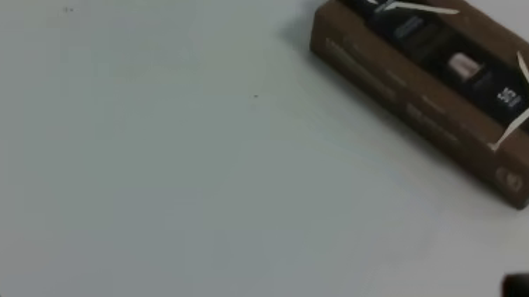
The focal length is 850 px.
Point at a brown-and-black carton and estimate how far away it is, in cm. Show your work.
Location: (477, 90)
Edge pixels: (414, 128), (494, 22)
Size in the image = √((494 − 414)² + (128 − 22)²) = 133 px
Physical size ≈ 7.6 cm
Distance from the camera = focal length × physical size / size in the image = 850 × 7.6 / 133 = 48.6 cm
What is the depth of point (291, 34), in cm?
51.1
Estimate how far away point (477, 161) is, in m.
0.443
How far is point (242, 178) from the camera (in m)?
0.445
